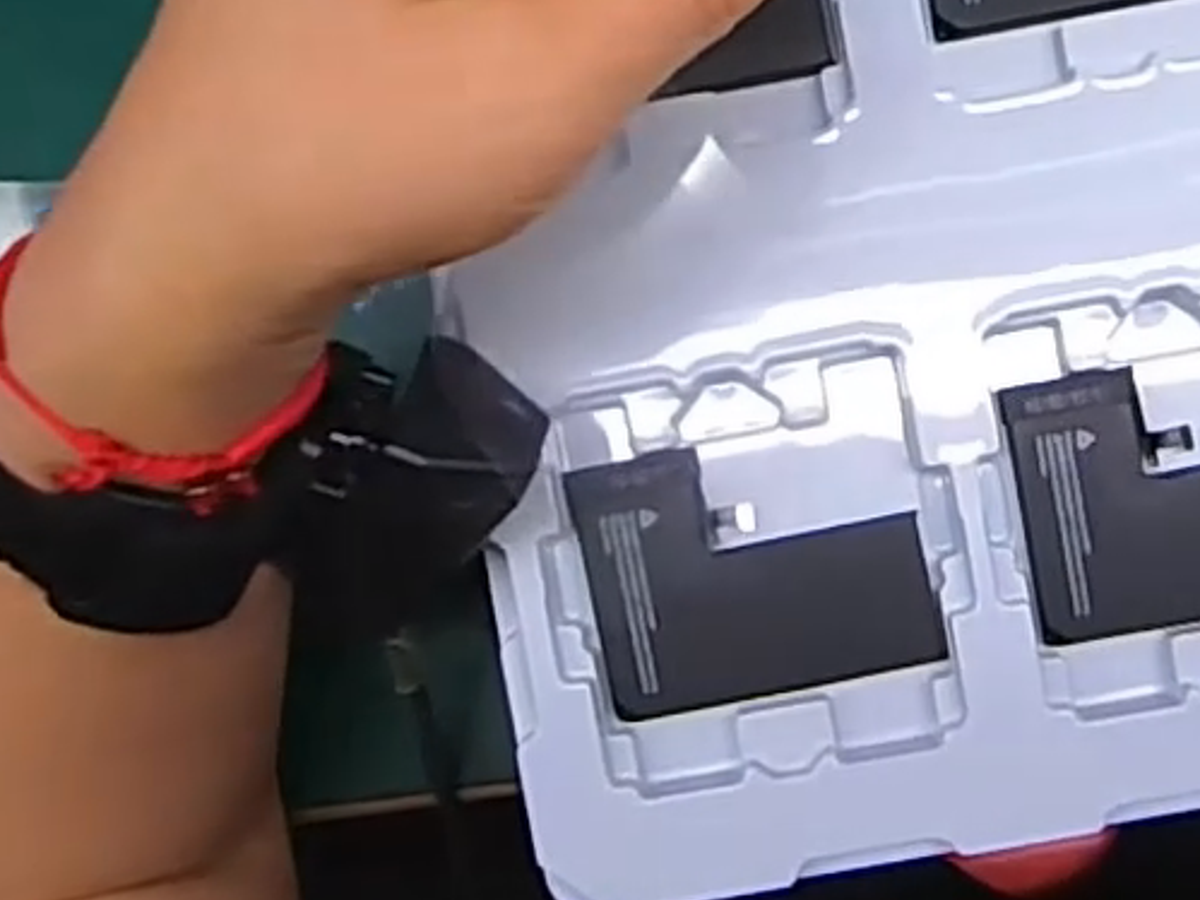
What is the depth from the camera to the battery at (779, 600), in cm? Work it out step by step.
Opposite edges: (589, 598), (917, 528)
Real size parallel to the image plane ≈ 7.6 cm
Size in the image = √((917 - 589)² + (598 - 528)²) = 335 px
Focal length ≈ 1410 px
Depth = focal length × real size / size in the image = 1410 × 7.6 / 335 = 32.0 cm
